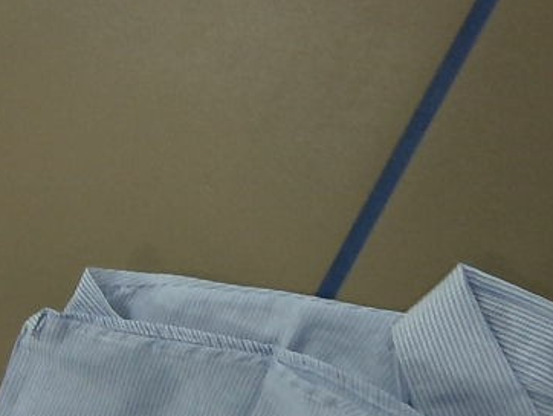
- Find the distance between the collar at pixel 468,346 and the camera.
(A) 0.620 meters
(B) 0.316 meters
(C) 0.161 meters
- B
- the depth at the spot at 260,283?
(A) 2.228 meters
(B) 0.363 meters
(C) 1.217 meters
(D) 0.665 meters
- B
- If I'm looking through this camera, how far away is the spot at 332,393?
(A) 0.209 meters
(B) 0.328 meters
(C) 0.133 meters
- B
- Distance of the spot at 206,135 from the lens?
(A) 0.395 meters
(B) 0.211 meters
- A
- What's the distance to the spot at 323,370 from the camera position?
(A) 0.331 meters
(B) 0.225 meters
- A
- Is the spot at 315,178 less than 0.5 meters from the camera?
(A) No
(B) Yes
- B
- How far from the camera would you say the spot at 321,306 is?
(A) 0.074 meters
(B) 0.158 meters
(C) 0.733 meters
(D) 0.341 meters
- D
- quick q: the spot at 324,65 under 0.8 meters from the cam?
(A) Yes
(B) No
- A
